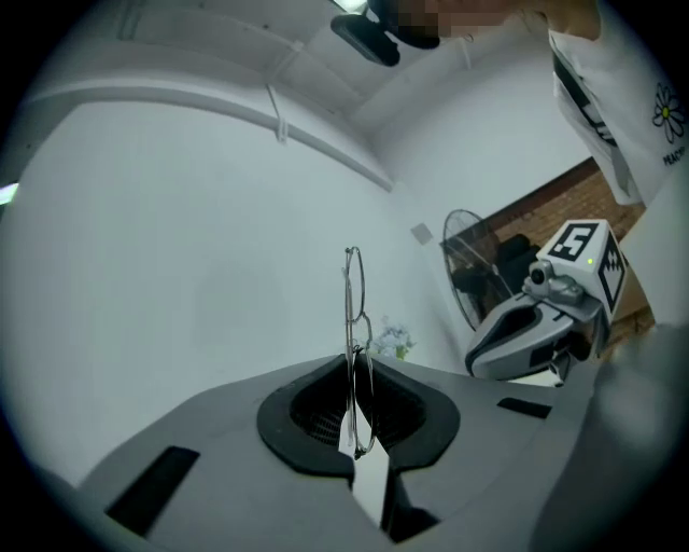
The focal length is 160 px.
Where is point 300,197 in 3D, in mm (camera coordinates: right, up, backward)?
(-191, 322, -624)

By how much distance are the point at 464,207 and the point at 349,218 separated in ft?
3.71

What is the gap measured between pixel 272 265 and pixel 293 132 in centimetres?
95.8

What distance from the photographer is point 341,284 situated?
1.856 feet

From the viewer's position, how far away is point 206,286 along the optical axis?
0.27m

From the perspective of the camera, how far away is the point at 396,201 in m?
1.60

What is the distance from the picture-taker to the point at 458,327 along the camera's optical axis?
1273 mm

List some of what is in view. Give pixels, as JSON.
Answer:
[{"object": "glasses", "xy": [354, 294]}]

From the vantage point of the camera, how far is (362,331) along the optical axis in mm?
521

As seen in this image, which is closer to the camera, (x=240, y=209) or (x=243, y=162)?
(x=240, y=209)

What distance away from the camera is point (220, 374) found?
22.4 centimetres

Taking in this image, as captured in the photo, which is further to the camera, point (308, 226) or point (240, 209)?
point (308, 226)

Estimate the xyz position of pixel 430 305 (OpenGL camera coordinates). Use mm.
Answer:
(575, -211, -1044)

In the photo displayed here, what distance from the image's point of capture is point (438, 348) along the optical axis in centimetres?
89.2

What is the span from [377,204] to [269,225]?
950 millimetres

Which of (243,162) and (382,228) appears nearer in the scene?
(243,162)

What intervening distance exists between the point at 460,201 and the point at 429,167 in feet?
1.55

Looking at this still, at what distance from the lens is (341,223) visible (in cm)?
74.5
